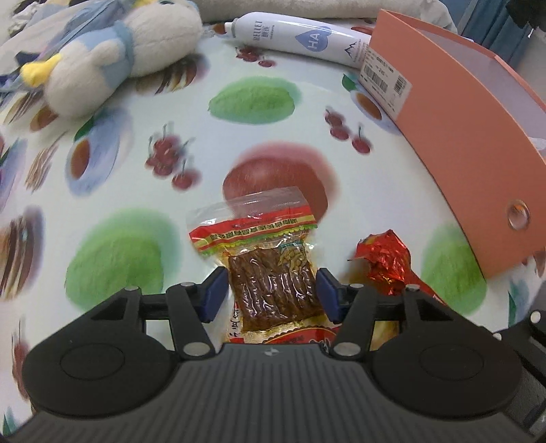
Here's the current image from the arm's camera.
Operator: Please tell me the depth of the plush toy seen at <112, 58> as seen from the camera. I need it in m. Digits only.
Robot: 0.190
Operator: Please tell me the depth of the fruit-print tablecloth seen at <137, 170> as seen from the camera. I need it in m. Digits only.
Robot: 0.209
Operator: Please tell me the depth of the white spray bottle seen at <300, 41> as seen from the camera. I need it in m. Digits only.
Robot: 0.294
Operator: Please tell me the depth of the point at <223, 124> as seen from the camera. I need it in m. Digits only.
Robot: 0.242
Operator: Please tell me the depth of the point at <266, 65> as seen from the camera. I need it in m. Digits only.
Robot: 0.302
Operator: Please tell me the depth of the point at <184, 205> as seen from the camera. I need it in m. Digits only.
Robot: 0.196
